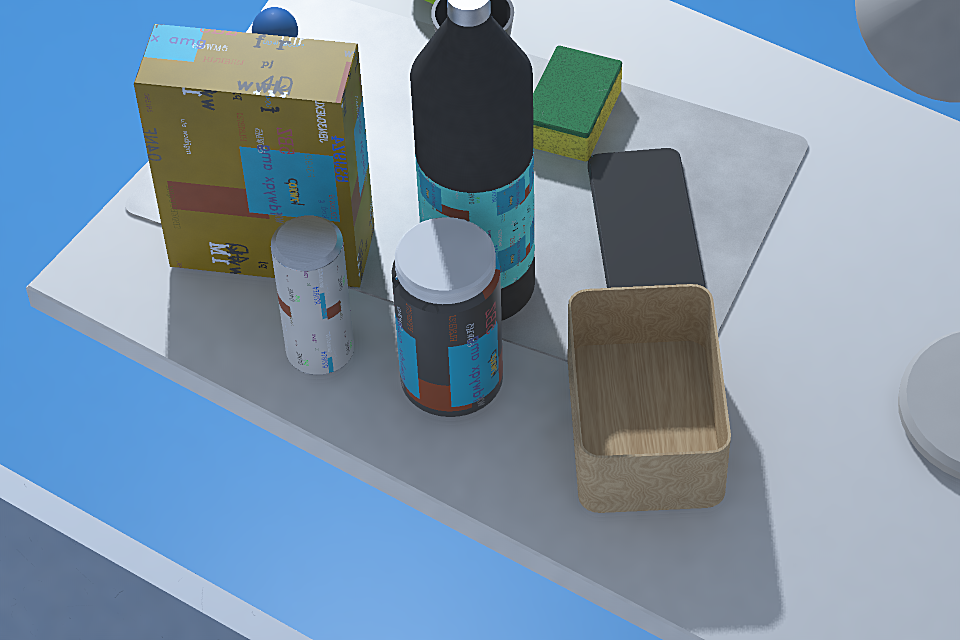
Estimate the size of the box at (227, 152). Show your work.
True size ≈ 17.1 cm
Opposite edges: (146, 144), (368, 166)
Size in pixels = √((368 - 146)² + (166 - 144)²) = 223 px
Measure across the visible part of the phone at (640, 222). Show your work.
True size ≈ 7.7 cm
Opposite edges: (597, 229), (691, 214)
Size in pixels = √((691 - 597)² + (229 - 214)²) = 95 px
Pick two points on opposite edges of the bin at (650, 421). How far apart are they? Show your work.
True size ≈ 17.2 cm
Opposite edges: (640, 286), (657, 509)
Size in pixels = √((657 - 640)² + (509 - 286)²) = 224 px
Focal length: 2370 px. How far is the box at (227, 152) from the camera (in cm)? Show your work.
Distance from the camera = focal length × true size / size in pixels = 2370 × 17.1 / 223 = 181.7 cm
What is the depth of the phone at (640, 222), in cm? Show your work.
Distance from the camera = focal length × true size / size in pixels = 2370 × 7.7 / 95 = 192.1 cm
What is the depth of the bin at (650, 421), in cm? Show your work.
Distance from the camera = focal length × true size / size in pixels = 2370 × 17.2 / 224 = 182.0 cm
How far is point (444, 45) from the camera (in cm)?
165.5
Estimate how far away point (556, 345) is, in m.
1.835
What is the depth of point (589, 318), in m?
1.805
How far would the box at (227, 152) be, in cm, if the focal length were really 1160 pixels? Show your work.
Distance from the camera = focal length × true size / size in pixels = 1160 × 17.1 / 223 = 89.0 cm
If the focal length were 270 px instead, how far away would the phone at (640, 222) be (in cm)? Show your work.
Distance from the camera = focal length × true size / size in pixels = 270 × 7.7 / 95 = 21.9 cm
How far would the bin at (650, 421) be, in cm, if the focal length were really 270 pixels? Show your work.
Distance from the camera = focal length × true size / size in pixels = 270 × 17.2 / 224 = 20.7 cm
